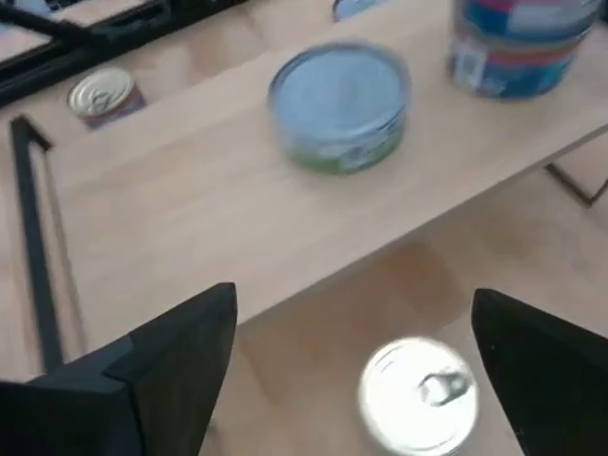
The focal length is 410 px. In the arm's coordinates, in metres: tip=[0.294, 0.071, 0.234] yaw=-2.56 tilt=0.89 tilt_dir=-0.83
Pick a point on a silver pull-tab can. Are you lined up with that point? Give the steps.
Silver pull-tab can: at (419, 395)
Spot straight below the gripper: (391, 401)
Offset right in the image ≈ 0.020 m
Offset up in the image ≈ 0.003 m
Image right, in the arm's axes = (cos(yaw), sin(yaw)) = (cos(-2.56), sin(-2.56)) = (-0.836, -0.549)
Image up, in the arm's axes = (-sin(yaw), cos(yaw)) = (0.549, -0.836)
Move = offset right * image right + offset up * image up = 0.020 * (-0.836, -0.549) + 0.003 * (0.549, -0.836) = (-0.015, -0.013) m
New position = tip + move = (0.294, 0.071) + (-0.015, -0.013) = (0.279, 0.058) m
Length of the move = sqrt((-0.015)^2 + (-0.013)^2) = 0.01985 m
Lined up (within 0.02 m)? 0.01985 < 0.02, so yes
